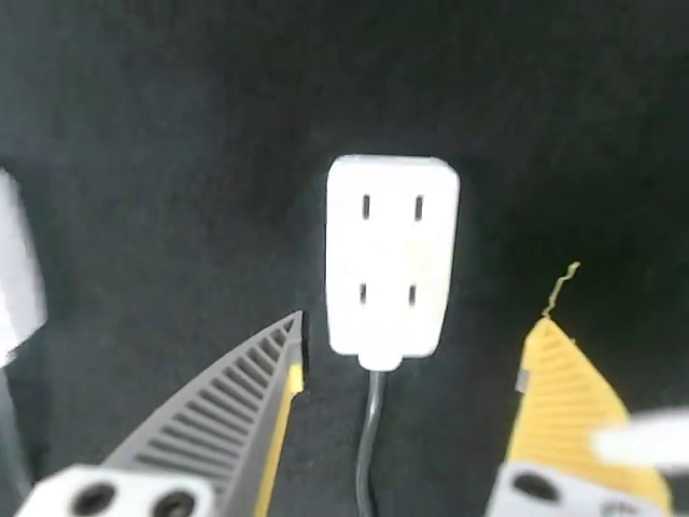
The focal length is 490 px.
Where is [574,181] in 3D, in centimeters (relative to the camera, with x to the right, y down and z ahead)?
(6.3, -1.9, 12.9)

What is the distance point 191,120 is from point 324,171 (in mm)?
38

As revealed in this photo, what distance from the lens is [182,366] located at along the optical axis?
156 mm

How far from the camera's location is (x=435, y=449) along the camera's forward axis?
160 mm

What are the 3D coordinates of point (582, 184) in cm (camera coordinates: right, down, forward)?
(6.6, -1.8, 13.0)

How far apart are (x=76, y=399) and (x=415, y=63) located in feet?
0.484

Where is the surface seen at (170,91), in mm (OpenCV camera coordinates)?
(-42, -42, 128)

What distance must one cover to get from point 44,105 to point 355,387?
0.393ft

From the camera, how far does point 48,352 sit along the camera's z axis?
0.157 meters

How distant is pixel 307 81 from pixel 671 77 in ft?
0.294

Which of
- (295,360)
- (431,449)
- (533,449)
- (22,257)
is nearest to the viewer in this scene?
(533,449)

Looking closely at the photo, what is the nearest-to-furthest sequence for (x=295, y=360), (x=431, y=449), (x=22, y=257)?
(x=295, y=360), (x=22, y=257), (x=431, y=449)

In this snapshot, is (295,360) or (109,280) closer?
(295,360)

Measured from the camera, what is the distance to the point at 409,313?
4.95 inches

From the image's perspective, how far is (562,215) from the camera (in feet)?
0.435

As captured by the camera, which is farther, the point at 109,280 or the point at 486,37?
the point at 109,280

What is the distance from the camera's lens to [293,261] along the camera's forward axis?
0.465 ft

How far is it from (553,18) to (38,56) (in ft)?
0.426

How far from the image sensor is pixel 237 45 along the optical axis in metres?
0.123

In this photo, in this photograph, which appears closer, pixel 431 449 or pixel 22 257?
pixel 22 257

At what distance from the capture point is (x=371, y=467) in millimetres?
164

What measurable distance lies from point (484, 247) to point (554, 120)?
37mm

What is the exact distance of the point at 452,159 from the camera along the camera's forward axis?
0.130 metres
